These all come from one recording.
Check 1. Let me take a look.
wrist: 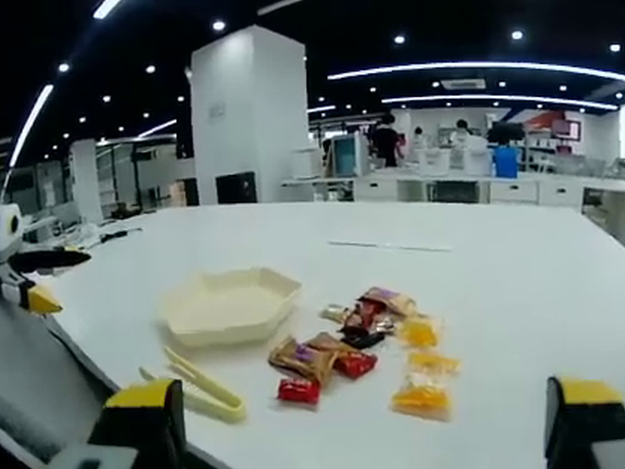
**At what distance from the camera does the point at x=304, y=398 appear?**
Roughly 0.26 metres.

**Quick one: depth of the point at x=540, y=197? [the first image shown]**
It's about 1.92 metres away.

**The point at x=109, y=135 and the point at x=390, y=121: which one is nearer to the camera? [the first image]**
I'd say the point at x=390, y=121.

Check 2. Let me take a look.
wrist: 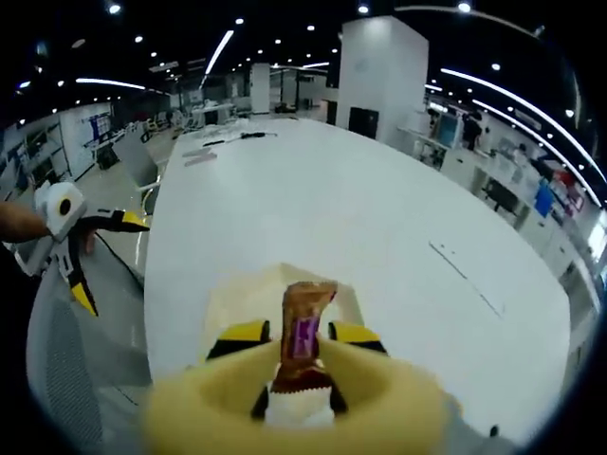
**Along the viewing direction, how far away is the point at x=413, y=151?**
I'd estimate 2.82 metres.

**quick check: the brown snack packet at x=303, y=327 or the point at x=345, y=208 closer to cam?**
Should be the brown snack packet at x=303, y=327.

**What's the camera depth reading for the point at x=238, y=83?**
It's 4.59 metres away.

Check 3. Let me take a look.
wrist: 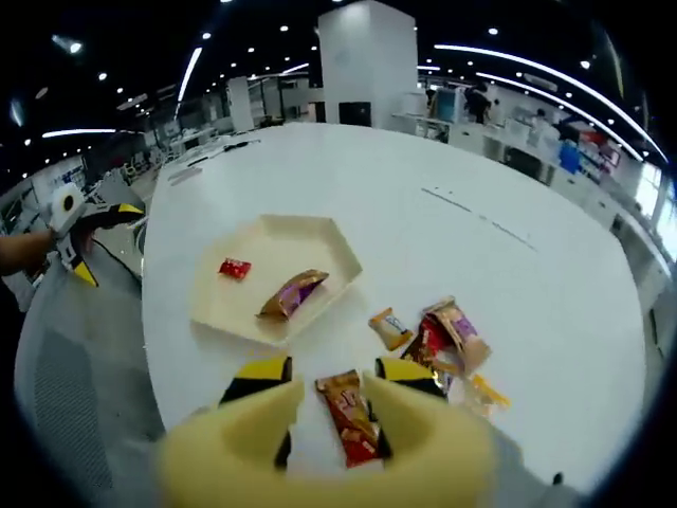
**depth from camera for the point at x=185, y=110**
I'd estimate 3.88 metres.

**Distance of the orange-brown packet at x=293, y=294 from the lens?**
It's 0.22 metres away.

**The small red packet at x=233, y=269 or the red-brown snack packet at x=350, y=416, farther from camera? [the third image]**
The small red packet is the farther one.

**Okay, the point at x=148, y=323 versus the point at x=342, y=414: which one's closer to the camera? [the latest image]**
The point at x=342, y=414 is nearer the lens.

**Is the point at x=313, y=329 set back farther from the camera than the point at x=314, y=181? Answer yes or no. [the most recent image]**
no

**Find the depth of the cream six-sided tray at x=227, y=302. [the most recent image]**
The camera is 0.24 metres from the cream six-sided tray at x=227, y=302.

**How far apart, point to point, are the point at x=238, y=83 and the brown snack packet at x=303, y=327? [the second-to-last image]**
6.69 metres

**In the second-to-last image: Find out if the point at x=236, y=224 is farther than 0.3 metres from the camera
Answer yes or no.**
yes

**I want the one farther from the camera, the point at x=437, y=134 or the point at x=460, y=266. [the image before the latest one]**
The point at x=437, y=134 is the more distant one.

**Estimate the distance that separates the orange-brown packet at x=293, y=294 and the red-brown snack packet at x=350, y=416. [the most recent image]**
Around 0.13 metres.

